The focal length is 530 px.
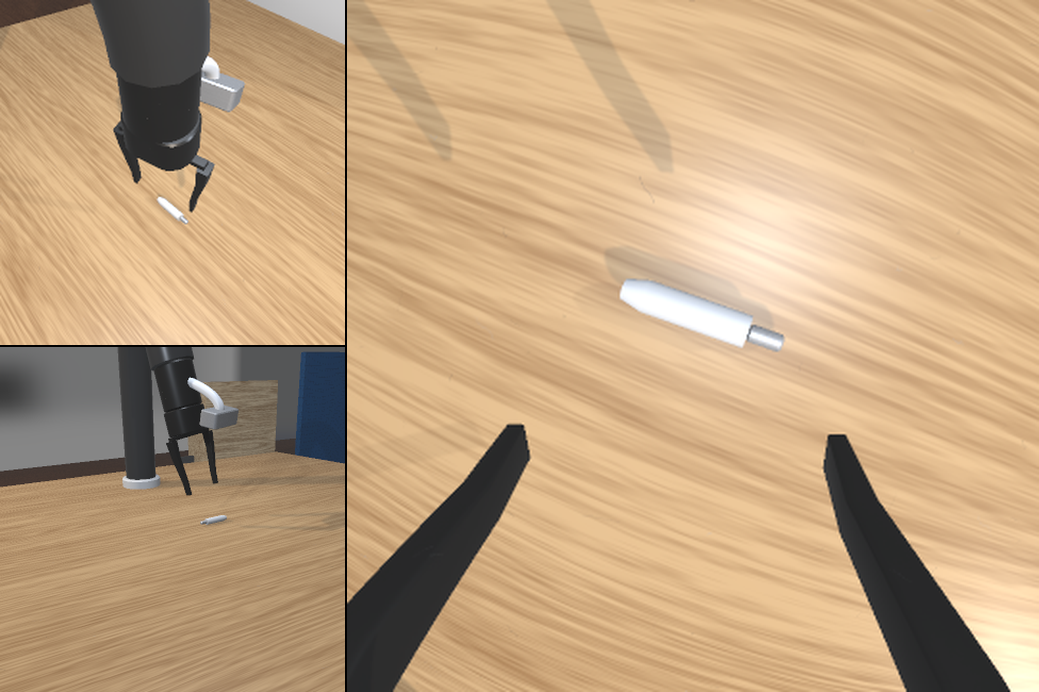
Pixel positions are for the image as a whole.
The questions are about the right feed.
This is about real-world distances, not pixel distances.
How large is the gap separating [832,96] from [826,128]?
1.0 cm

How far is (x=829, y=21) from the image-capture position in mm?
139

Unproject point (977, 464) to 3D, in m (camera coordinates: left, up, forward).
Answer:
(-0.097, -0.041, 0.160)

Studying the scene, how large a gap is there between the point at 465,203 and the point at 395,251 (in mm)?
36

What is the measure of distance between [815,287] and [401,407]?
161 millimetres

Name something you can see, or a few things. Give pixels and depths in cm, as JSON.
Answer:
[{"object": "plug", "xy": [698, 314], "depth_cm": 15.3}]

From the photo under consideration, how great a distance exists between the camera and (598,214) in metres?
0.161

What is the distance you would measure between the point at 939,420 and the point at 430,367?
0.593 feet

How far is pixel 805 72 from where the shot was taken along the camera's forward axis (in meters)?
0.144

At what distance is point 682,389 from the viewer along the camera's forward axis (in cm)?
16.9

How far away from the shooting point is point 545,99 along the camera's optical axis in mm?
156

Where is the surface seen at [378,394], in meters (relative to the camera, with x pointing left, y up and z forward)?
(0.127, -0.019, 0.188)

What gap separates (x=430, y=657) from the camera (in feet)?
0.716

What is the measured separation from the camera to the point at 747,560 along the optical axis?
0.585 feet

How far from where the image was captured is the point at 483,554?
196 mm
